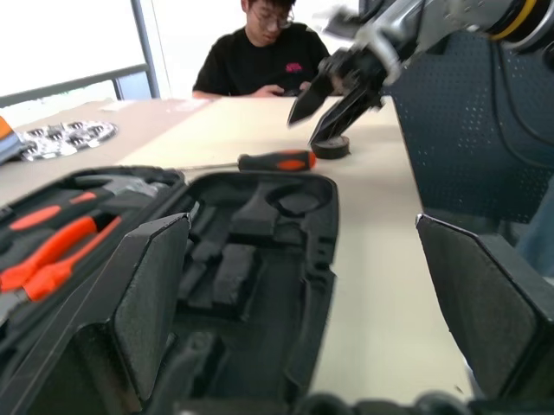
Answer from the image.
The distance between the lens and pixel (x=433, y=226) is 9.5 centimeters.
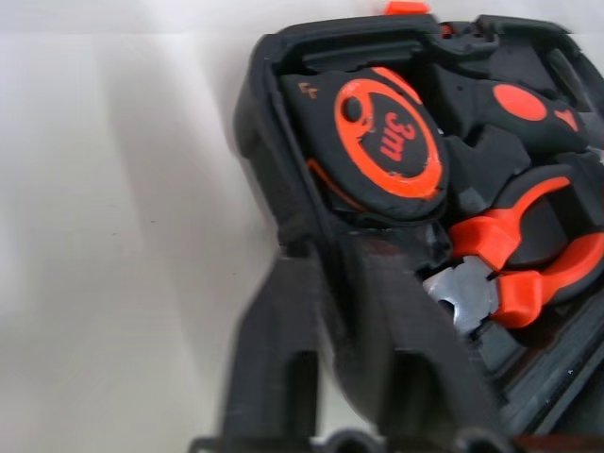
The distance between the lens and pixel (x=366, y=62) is 13.7 centimeters.
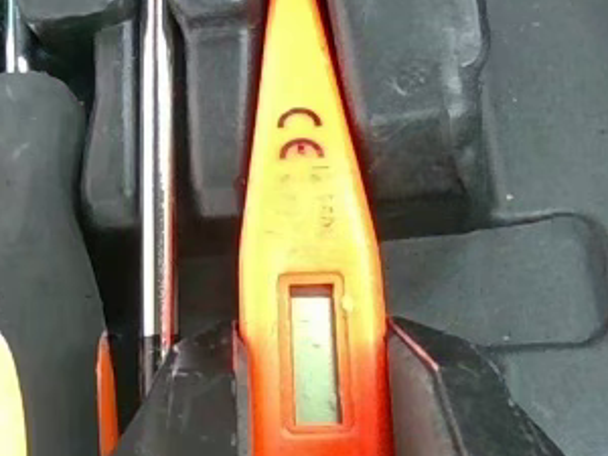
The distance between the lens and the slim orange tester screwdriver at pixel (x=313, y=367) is 9.0 centimeters.
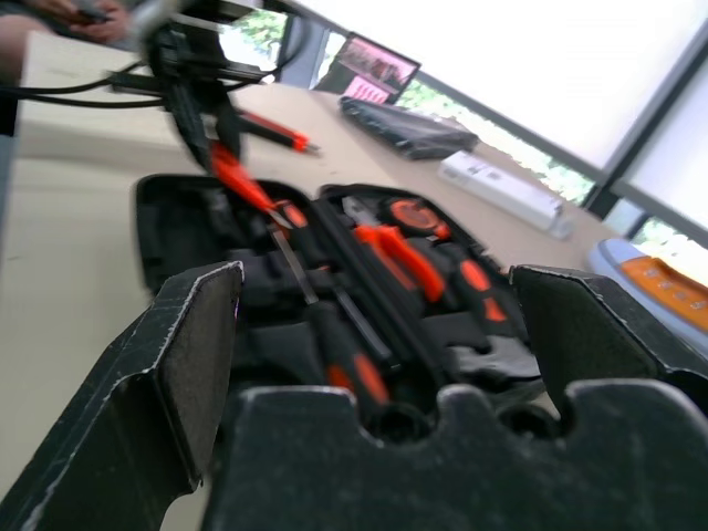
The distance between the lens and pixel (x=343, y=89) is 109.5 centimeters.
